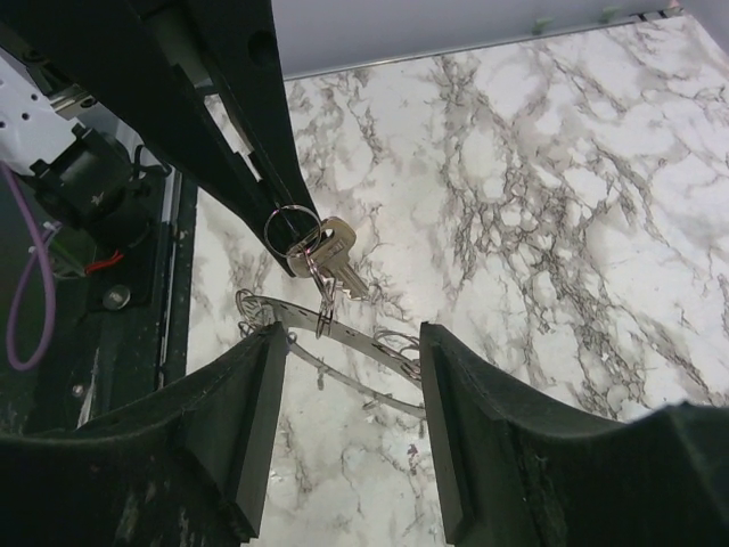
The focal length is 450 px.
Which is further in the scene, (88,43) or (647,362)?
(647,362)

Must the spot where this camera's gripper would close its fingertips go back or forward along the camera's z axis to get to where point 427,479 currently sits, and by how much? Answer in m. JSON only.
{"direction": "forward", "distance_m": 0.225}

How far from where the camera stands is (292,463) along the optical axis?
0.390 meters

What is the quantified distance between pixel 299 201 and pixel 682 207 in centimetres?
49.4

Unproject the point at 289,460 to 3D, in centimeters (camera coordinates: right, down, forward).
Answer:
(-6.9, 16.2, 39.1)

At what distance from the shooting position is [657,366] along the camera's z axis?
399mm

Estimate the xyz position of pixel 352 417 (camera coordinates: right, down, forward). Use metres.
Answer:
(-0.014, 0.127, 0.404)

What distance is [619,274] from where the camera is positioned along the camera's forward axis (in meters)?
0.446

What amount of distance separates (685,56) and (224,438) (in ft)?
2.442

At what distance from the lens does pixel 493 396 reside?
83mm

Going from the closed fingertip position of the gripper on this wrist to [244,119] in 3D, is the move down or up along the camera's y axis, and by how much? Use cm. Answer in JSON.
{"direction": "up", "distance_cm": 6.2}

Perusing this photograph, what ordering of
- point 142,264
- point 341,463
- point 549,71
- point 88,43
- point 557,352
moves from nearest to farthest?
1. point 88,43
2. point 341,463
3. point 557,352
4. point 142,264
5. point 549,71

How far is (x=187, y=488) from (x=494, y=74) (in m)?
0.645

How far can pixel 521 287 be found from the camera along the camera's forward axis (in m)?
0.449

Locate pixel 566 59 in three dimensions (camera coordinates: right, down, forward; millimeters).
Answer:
(271, -296, 603)

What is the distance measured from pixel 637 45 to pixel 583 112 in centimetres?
15.8

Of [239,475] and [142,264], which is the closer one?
[239,475]

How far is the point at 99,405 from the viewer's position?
1.415 feet

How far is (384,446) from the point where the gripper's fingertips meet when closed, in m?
0.273

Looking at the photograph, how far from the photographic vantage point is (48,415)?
429 millimetres

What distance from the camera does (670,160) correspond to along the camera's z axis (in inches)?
19.97

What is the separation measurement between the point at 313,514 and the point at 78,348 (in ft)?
0.983

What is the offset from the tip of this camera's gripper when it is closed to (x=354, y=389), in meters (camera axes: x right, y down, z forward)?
(-0.006, 0.085, 0.267)

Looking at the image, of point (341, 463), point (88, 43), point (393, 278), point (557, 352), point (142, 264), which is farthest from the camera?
point (142, 264)

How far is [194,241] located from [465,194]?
317 millimetres

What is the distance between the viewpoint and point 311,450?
0.393 m

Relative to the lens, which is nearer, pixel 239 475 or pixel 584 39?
pixel 239 475
